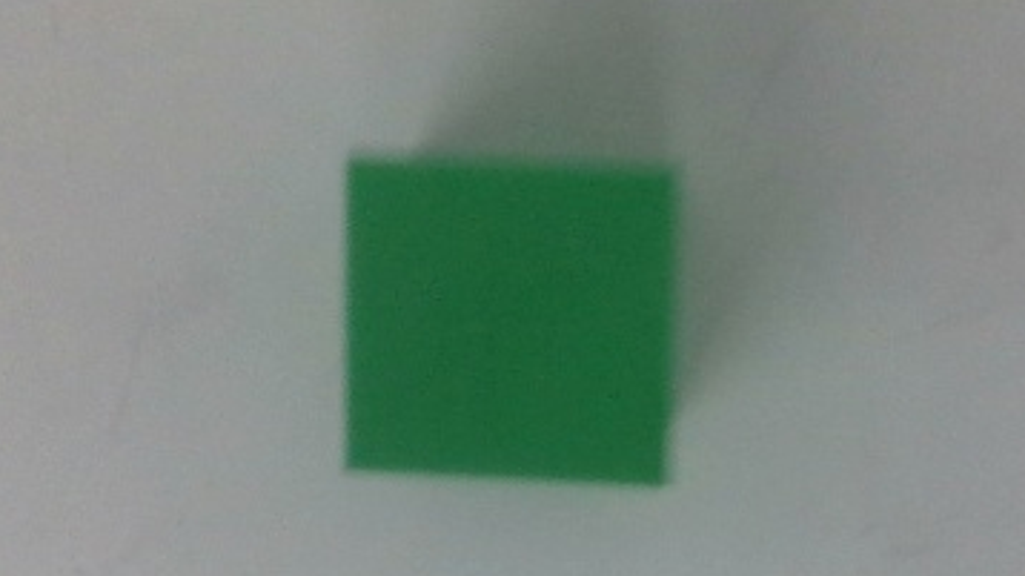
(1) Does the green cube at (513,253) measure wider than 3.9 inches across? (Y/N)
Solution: N
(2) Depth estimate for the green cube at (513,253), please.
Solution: ~0.187 metres
